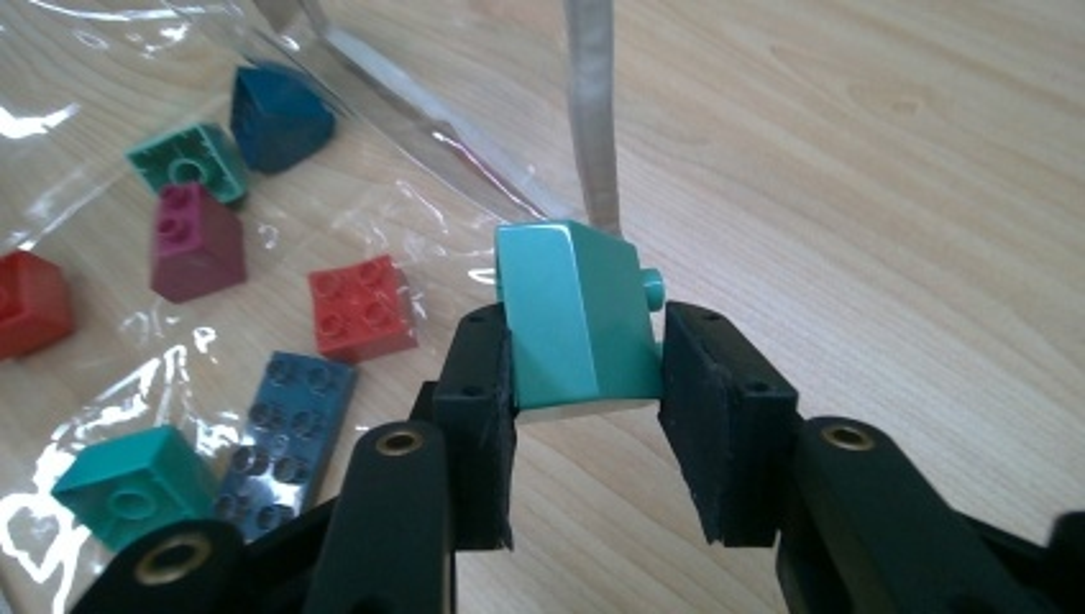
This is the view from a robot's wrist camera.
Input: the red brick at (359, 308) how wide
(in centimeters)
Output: A grasp on the red brick at (359, 308) requires a jaw opening of about 3.8cm.
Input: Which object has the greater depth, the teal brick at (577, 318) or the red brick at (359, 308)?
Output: Comparing how far the teal brick at (577, 318) and the red brick at (359, 308) are from the camera, the farther is the red brick.
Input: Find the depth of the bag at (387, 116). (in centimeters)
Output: The z-distance from the camera to the bag at (387, 116) is 25.4cm.
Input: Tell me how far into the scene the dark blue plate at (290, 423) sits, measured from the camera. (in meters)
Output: The camera is separated from the dark blue plate at (290, 423) by 0.192m.
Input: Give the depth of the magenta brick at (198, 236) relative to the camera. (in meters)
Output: The camera sees the magenta brick at (198, 236) at a depth of 0.204m.
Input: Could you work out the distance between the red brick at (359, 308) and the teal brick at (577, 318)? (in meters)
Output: The red brick at (359, 308) and the teal brick at (577, 318) are 0.129m apart.
